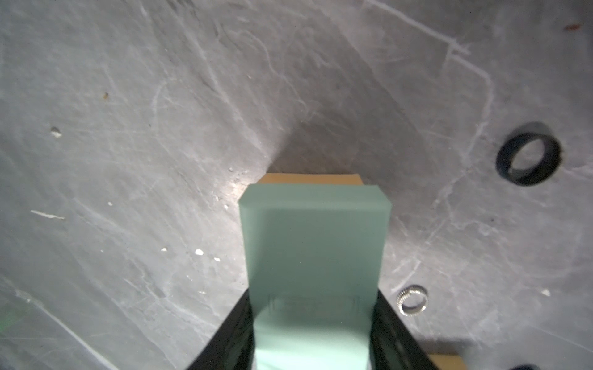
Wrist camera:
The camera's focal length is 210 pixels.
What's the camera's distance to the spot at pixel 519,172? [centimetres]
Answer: 10.4 centimetres
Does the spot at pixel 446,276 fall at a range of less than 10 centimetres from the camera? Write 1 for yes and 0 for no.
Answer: 0
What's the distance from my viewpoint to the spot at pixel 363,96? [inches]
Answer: 3.7 inches
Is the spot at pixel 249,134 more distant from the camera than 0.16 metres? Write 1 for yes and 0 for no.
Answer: 0
